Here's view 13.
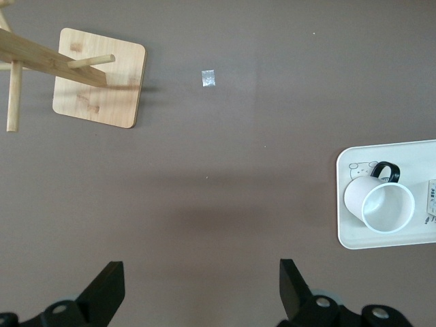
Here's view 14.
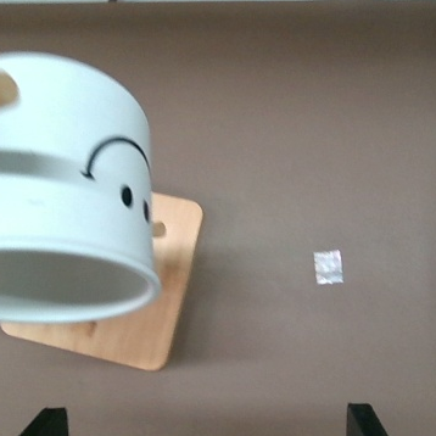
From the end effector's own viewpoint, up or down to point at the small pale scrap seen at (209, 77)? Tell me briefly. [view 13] Go up.
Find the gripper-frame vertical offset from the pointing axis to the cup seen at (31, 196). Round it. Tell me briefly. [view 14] 8cm up.
